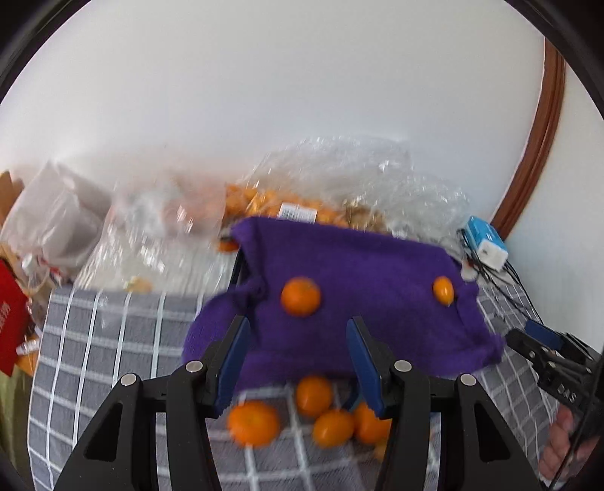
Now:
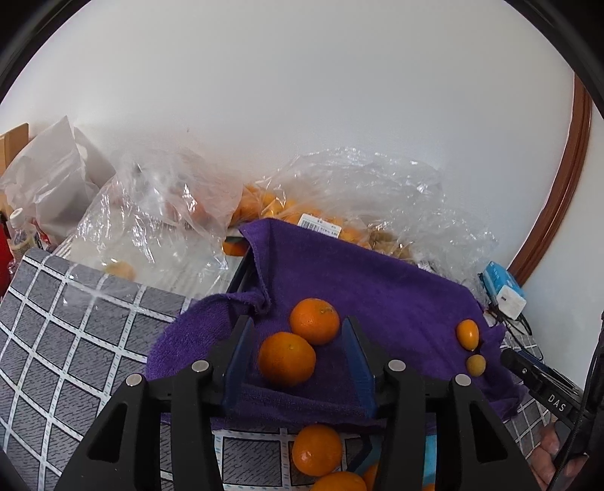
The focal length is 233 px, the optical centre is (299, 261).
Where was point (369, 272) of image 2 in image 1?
[346, 247]
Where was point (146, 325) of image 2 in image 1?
[172, 326]
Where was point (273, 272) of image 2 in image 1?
[263, 261]
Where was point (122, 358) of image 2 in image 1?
[158, 357]
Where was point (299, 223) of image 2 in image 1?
[279, 214]
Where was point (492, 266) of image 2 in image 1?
[472, 221]
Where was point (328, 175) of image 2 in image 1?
[299, 165]
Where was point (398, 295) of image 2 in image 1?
[375, 263]
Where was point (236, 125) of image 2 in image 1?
[209, 133]
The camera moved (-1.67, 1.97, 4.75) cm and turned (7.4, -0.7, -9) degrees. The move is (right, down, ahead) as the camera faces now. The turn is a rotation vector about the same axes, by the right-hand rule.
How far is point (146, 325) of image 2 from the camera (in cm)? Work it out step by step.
Match in image 1: (172, 326)
Lens distortion: too large to triangulate
Estimated depth ~ 14.8 cm
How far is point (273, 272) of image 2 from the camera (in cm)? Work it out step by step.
Match in image 1: (263, 261)
Lens distortion: small
Corrected for the turn = (263, 261) rotated by (-7.4, 0.7, 9) degrees = (264, 286)
Disparity in y = 286 - 272 = 14 px
Pixels from centre = 286 - 261 = 25 px
Depth = (focal length * move down - pixels from centre * move ahead) / disparity = (233 * 1.97 - 25 * 4.75) / 14 = (459.01 - 118.75) / 14 = 340.26 / 14 = 24.3 cm
